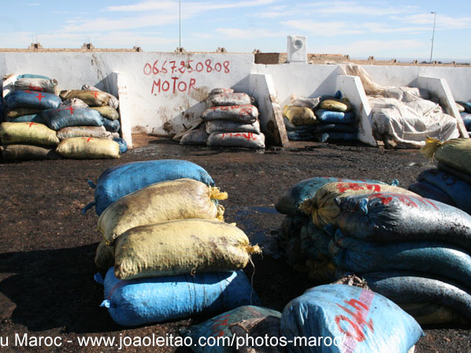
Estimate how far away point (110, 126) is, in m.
8.461
